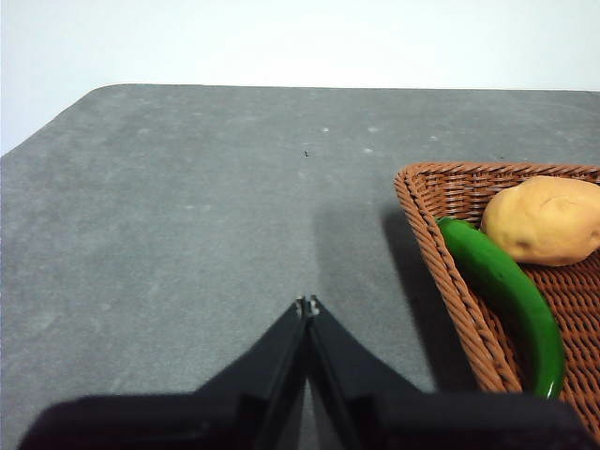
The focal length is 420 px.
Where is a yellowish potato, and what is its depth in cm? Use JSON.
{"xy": [545, 219], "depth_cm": 28.2}
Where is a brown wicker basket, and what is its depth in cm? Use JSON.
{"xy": [457, 189], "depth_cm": 35.0}
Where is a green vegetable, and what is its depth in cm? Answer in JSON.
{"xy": [492, 272], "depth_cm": 27.0}
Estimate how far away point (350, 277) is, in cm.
32.2
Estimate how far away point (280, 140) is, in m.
0.53
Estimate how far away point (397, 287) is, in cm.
31.5
